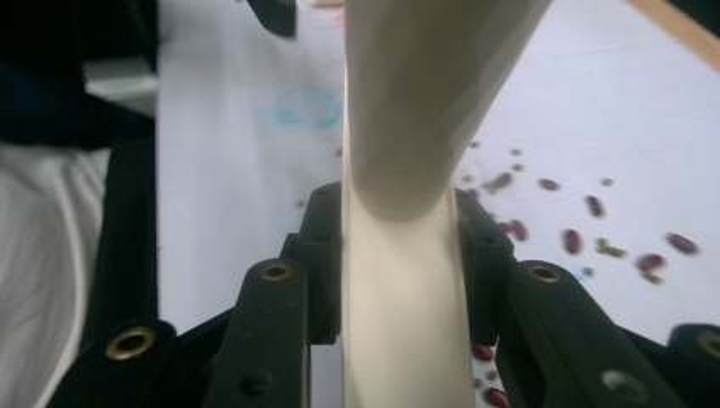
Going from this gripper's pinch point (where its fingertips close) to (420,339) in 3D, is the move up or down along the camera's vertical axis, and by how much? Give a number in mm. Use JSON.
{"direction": "down", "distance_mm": 21}

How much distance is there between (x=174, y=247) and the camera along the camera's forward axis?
20.4 centimetres

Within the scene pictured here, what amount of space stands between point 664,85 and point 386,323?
39.6 centimetres

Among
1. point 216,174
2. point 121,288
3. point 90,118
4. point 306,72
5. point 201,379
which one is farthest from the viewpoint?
point 90,118

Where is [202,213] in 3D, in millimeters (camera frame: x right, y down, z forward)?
(-92, 6, 218)

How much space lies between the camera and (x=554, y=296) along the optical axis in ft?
0.213

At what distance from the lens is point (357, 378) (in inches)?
2.80

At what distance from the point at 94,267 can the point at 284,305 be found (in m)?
0.213

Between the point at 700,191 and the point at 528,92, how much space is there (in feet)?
0.461

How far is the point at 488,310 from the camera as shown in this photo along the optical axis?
7.9cm

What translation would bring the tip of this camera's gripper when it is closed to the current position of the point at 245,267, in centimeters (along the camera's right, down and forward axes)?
(-7.1, 2.8, 8.9)

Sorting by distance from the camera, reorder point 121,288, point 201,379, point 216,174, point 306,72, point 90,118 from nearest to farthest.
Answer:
point 201,379 → point 121,288 → point 216,174 → point 306,72 → point 90,118

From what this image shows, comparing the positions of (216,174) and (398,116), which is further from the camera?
(216,174)

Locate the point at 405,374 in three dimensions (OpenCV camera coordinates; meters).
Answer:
(0.009, 0.033, 0.071)

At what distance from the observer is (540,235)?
230 millimetres

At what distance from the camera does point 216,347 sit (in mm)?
68

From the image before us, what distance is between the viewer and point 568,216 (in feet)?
0.786

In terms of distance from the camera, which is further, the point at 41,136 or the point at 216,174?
the point at 41,136

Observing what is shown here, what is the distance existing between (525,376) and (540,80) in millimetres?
317

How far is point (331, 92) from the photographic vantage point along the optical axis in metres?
0.287

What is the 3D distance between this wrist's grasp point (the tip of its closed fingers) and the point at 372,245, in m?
0.026

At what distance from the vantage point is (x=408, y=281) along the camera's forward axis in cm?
8.2

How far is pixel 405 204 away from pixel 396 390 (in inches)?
1.60

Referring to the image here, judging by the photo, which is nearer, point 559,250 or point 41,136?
point 559,250

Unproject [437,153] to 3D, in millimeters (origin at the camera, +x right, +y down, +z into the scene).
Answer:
(16, -10, 78)

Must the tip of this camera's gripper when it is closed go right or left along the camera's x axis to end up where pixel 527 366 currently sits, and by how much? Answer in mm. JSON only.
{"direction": "right", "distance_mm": 21}

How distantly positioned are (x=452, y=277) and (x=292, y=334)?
0.040 metres
